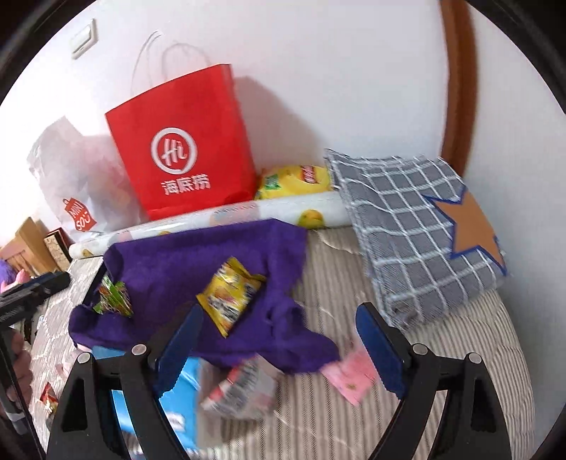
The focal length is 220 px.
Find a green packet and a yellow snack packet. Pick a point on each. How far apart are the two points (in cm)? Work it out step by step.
Green packet: pixel (115, 299), depth ≈ 23.4 cm
Yellow snack packet: pixel (232, 288), depth ≈ 22.9 cm
Gap across the image ≈ 18.2 cm
Depth gap = 23.4 − 22.9 = 0.5 cm
Distance = √(gap across the image² + depth gap²) = √(18.2² + 0.5²) = 18.2 cm
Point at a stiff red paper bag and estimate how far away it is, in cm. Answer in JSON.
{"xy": [179, 136], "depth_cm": 28.2}
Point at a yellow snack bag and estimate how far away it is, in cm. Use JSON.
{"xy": [303, 179], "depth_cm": 39.0}
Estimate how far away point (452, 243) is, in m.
0.242
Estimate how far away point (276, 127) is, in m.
0.383
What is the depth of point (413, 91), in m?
0.301
